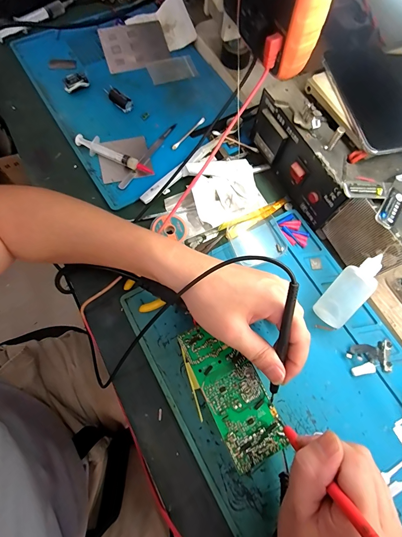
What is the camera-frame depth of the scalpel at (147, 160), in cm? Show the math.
Opposite edges: (174, 124), (120, 189)
True size across the line of sight ≈ 11.6 cm
Apparent size = √((174 - 120)² + (189 - 124)²) = 85 px
Focal length ≈ 290 px
Depth = focal length · true size / apparent size = 290 · 11.6 / 85 = 39.6 cm
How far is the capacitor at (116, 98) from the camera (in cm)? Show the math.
Opposite edges: (104, 89), (132, 110)
True size across the line of sight ≈ 5.1 cm
Apparent size = √((132 - 104)² + (110 - 89)²) = 35 px
Depth = focal length · true size / apparent size = 290 · 5.1 / 35 = 42.3 cm
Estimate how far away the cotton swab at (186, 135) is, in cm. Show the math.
Opposite edges: (172, 149), (205, 118)
True size across the line of sight ≈ 6.5 cm
Apparent size = √((205 - 172)² + (149 - 118)²) = 45 px
Depth = focal length · true size / apparent size = 290 · 6.5 / 45 = 41.9 cm
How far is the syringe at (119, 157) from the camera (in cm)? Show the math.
Opposite edges: (75, 136), (153, 174)
True size across the line of sight ≈ 11.5 cm
Apparent size = √((153 - 75)² + (174 - 136)²) = 87 px
Depth = focal length · true size / apparent size = 290 · 11.5 / 87 = 38.3 cm
